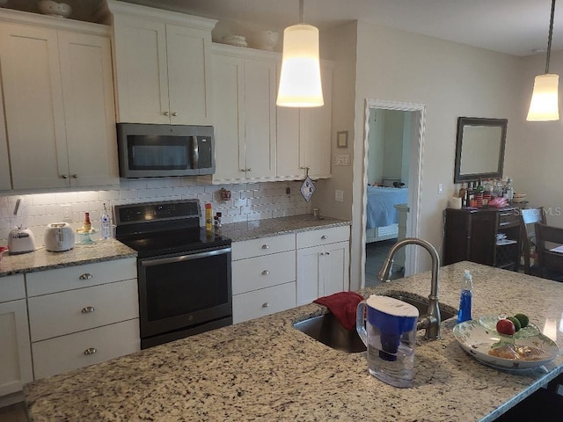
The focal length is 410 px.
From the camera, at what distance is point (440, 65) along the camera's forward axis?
175 inches

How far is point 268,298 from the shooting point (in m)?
3.48

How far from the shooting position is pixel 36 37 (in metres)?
2.62

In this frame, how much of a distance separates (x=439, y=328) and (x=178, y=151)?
230 centimetres

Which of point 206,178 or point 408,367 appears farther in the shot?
point 206,178

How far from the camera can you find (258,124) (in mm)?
3633

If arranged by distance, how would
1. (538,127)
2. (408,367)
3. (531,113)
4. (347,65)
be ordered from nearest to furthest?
(408,367)
(531,113)
(347,65)
(538,127)

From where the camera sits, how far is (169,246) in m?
2.95

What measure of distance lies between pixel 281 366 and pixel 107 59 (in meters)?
2.48

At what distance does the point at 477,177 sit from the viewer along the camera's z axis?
16.7 feet

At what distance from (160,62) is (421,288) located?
2.36m

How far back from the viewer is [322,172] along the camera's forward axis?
4.07m

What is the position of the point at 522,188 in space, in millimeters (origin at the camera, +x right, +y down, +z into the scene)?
(3200, -297, 5480)

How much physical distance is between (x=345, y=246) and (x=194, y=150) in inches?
66.5

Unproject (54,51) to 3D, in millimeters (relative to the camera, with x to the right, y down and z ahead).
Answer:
(-1474, -1035, 2682)

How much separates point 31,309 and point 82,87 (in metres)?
1.47

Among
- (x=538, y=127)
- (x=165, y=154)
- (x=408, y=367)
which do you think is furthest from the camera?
(x=538, y=127)

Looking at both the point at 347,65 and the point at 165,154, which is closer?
the point at 165,154

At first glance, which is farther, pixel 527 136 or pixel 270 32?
pixel 527 136

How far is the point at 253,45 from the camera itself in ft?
12.8

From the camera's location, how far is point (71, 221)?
307 cm

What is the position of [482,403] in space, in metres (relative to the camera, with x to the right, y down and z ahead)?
(0.58, 0.55, 1.18)

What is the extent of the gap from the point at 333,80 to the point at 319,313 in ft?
9.01
